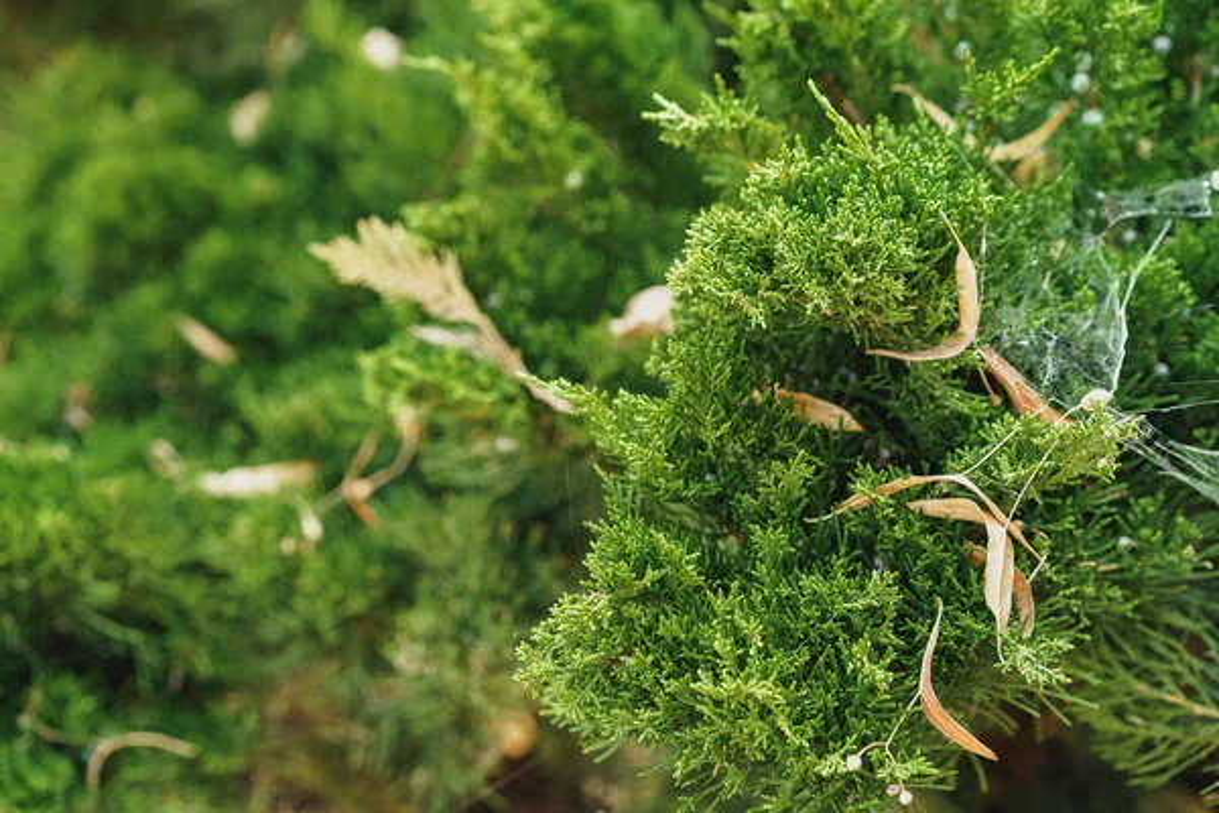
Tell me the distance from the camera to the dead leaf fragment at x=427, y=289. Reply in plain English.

Its depth is about 657 millimetres.

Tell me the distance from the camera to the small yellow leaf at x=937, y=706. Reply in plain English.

Its depth is about 532 millimetres.

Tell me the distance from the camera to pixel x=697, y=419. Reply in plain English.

Its depth is about 565 millimetres.

